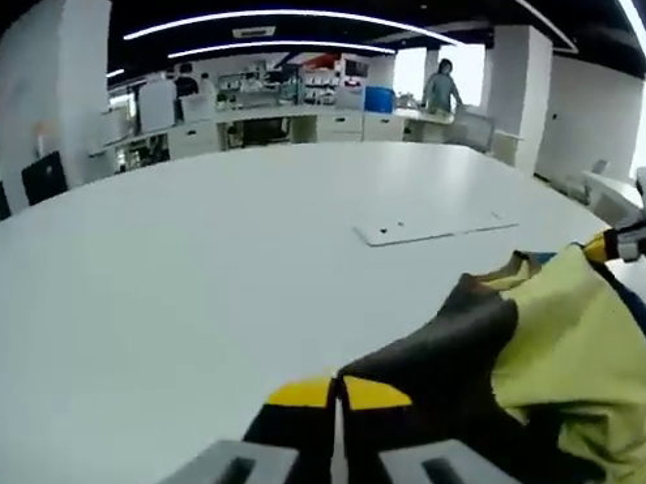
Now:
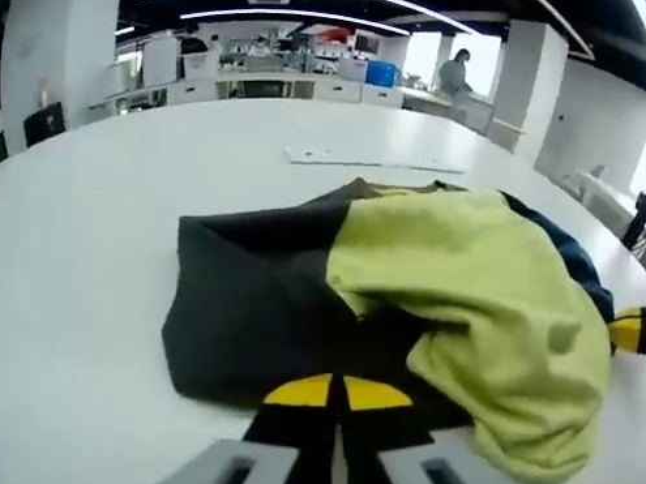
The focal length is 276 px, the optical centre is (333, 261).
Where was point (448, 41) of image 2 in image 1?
[433, 54]
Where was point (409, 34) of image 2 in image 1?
[394, 52]
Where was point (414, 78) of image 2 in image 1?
[407, 97]
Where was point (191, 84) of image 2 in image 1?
[191, 127]
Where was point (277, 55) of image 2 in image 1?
[267, 87]
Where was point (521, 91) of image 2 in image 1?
[513, 97]
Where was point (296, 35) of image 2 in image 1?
[285, 66]
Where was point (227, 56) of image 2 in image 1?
[220, 94]
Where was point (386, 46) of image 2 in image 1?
[374, 67]
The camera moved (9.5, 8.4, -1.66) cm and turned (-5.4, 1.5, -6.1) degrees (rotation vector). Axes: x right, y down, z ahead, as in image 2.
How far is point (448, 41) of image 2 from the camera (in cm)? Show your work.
Match in image 1: (433, 54)
Lens distortion: too large to triangulate
Estimated depth ≈ 432.0 cm
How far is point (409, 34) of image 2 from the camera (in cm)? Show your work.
Match in image 1: (394, 52)
Lens distortion: too large to triangulate
Estimated depth ≈ 493.0 cm
